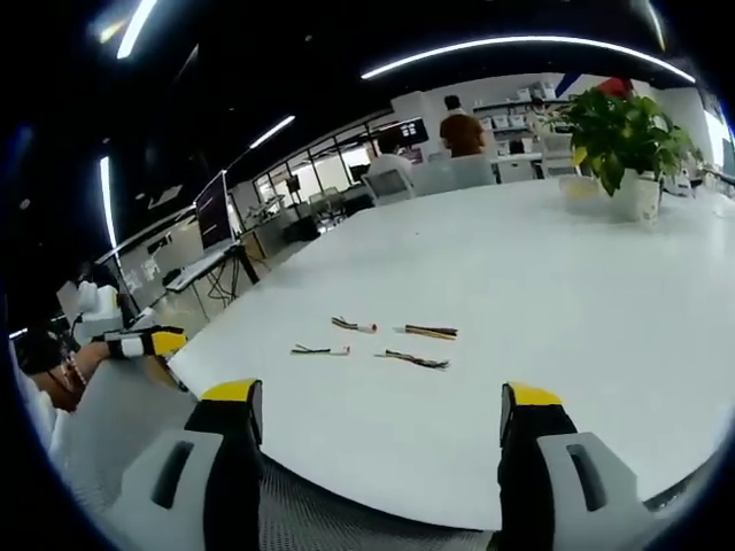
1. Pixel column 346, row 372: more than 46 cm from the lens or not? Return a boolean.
False
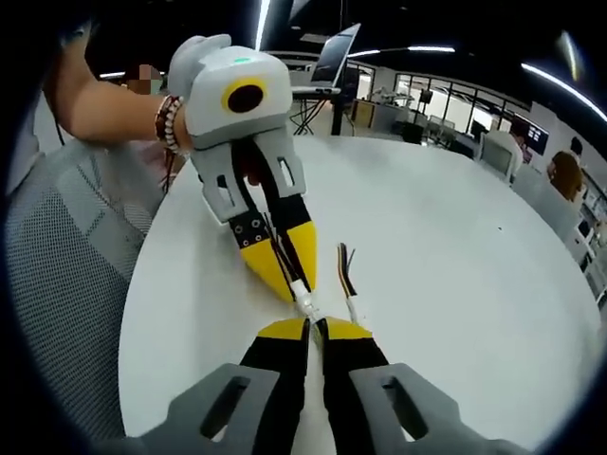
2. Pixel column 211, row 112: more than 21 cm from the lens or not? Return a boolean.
False
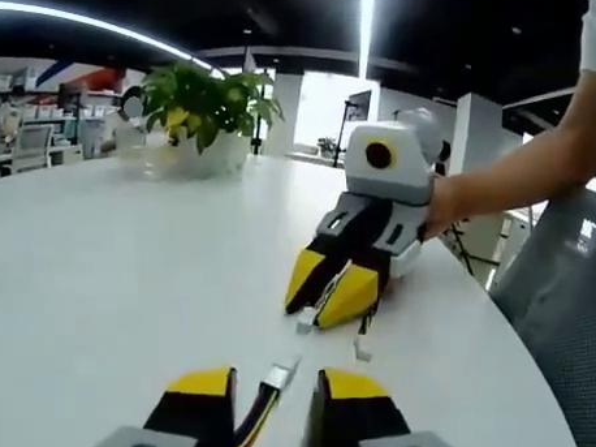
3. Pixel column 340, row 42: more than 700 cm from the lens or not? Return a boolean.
False
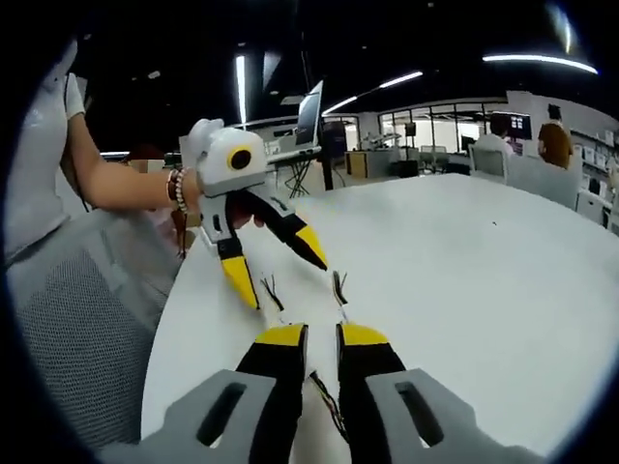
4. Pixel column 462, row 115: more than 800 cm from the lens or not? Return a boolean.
False
